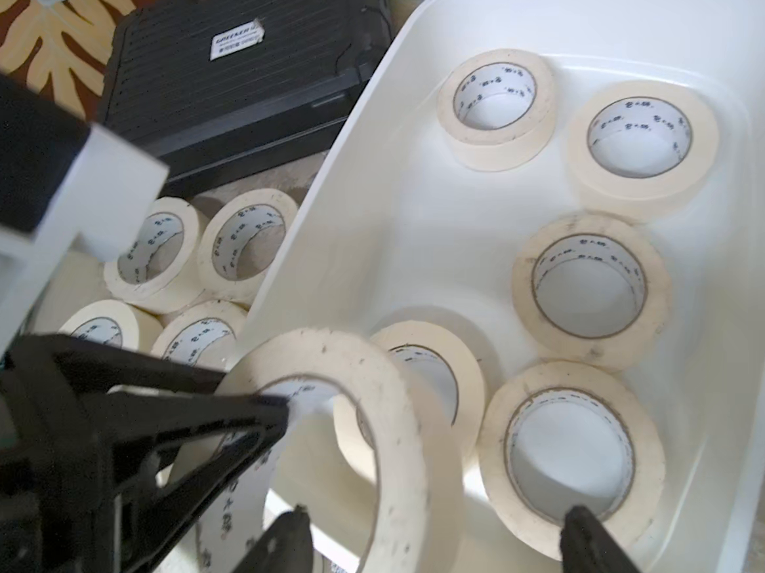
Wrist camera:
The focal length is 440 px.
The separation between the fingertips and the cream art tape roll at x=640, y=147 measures 40.1 cm.
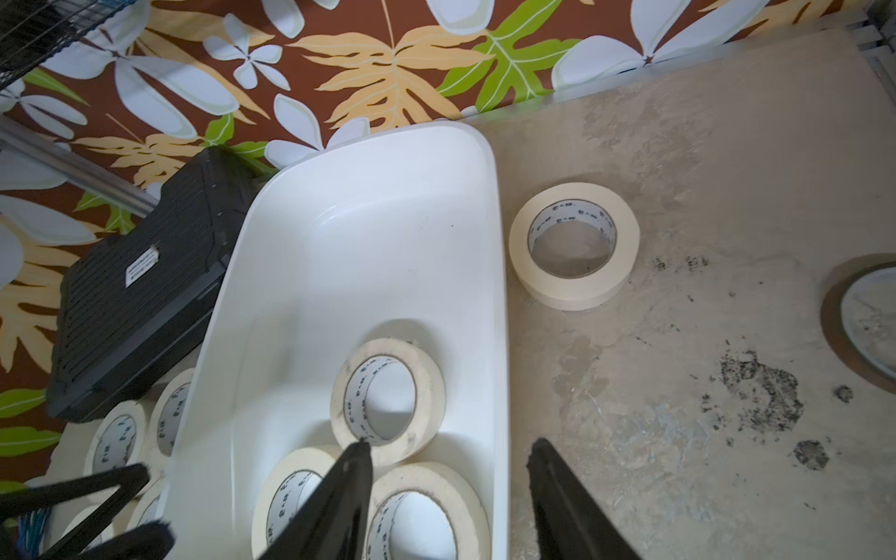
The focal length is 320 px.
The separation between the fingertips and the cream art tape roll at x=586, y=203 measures 28.5 cm.
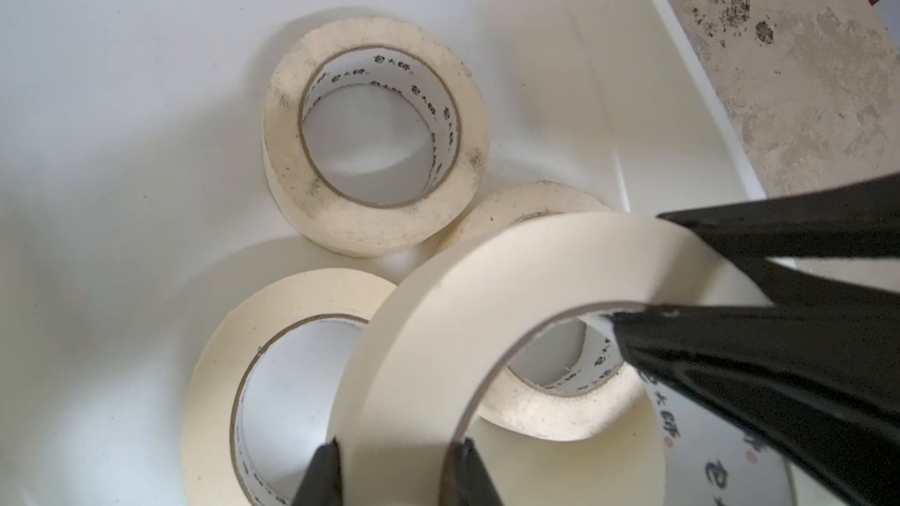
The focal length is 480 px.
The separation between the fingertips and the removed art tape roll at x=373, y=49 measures 19.4 cm.
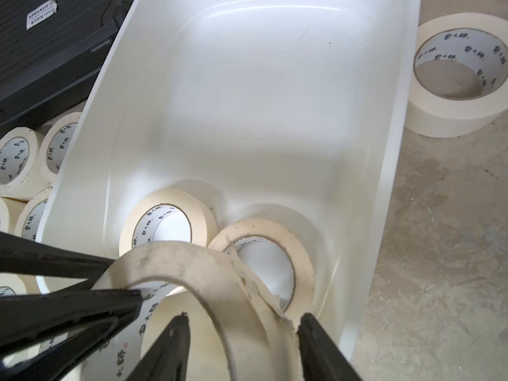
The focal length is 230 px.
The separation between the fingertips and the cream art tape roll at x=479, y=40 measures 35.3 cm.
